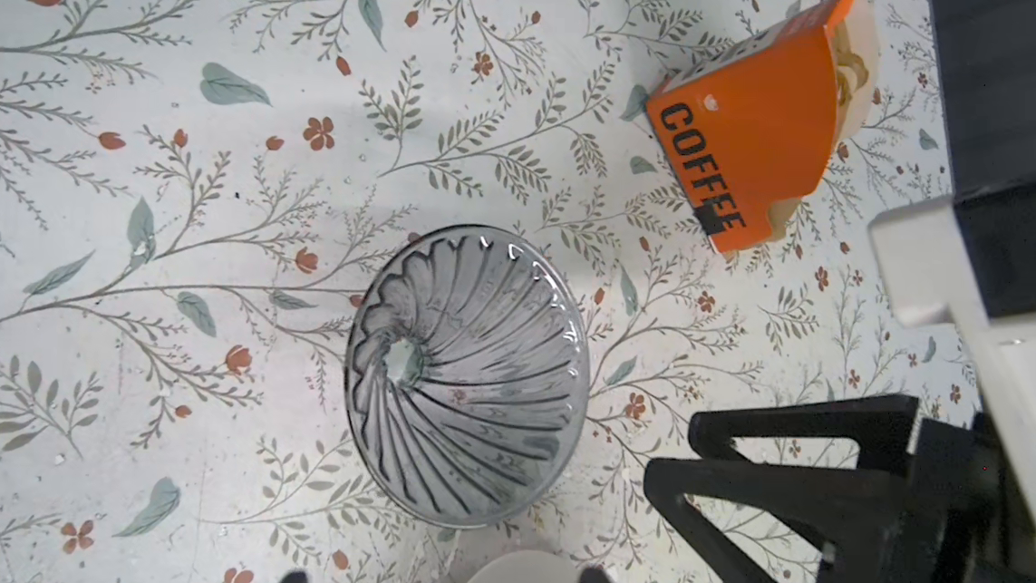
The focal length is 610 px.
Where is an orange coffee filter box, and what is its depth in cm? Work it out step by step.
Position in the image: (750, 119)
Edge pixels: (746, 41), (818, 182)
Size in the image = √((818 − 746)² + (182 − 41)²) = 158 px
Actual size ≈ 8.5 cm
Depth = focal length × actual size ÷ size in the image = 610 × 8.5 ÷ 158 = 32.8 cm
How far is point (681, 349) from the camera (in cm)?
40.2
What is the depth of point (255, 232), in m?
0.289
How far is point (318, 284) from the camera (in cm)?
30.0
